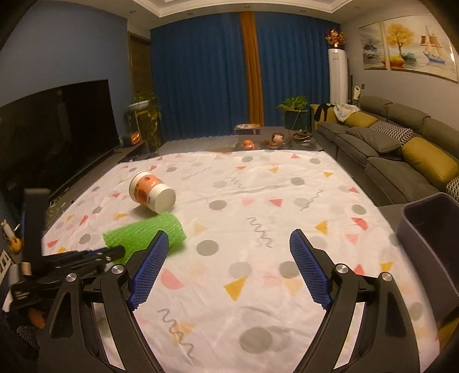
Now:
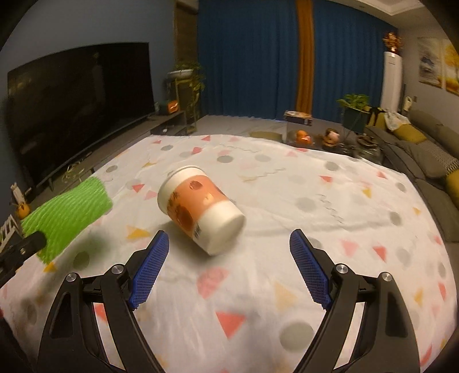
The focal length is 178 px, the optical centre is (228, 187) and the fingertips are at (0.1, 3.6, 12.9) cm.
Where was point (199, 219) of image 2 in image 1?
[149, 193]
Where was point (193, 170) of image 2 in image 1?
[146, 173]
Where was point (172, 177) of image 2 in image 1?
[135, 177]
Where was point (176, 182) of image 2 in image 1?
[137, 179]
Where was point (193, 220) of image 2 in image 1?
[146, 194]
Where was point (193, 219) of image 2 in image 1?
[146, 194]
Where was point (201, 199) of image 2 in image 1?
[150, 184]
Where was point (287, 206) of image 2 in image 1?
[206, 187]
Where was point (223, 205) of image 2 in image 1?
[160, 185]
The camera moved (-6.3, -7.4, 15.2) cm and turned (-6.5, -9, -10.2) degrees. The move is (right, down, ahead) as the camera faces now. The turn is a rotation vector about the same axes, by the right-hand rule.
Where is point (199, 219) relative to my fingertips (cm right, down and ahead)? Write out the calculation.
Same point in image 1: (149, 193)
Lens distortion: small
Without the rotation = (149, 193) rotated by (6.5, 9, 10.2) degrees = (182, 162)
Disparity in y = 162 - 219 = -57 px
Pixels from centre = 162 - 187 = -25 px
Depth = (focal length * move down - pixels from centre * move ahead) / disparity = (178 * (-7.4) - (-25) * 15.2) / (-57) = (-1317.2 - (-380)) / (-57) = -937.2 / (-57) = 16.4 cm
Right of the camera = (x - centre x) * depth / focal length = (199 - 228) * 16.4 / 178 = -2.7 cm
Down from the camera = (y - centre y) * depth / focal length = (219 - 187) * 16.4 / 178 = 2.9 cm
Offset = (right, down, depth) - fingertips = (-2.7, 2.9, 16.4) - (0.1, 3.6, 12.9) = (-2.8, -0.7, 3.5) cm
Would the fingertips close on that exact spot? no
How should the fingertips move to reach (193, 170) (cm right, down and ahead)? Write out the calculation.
Same point in image 1: (146, 173)
Lens distortion: too large to triangulate
Depth ≈ 19.0 cm
Right of the camera ≈ -3.9 cm
Down from the camera ≈ -1.9 cm
Offset = (right, down, depth) - fingertips = (-3.9, -1.9, 19.0) - (0.1, 3.6, 12.9) = (-4.0, -5.5, 6.1) cm
Would the fingertips close on that exact spot? no
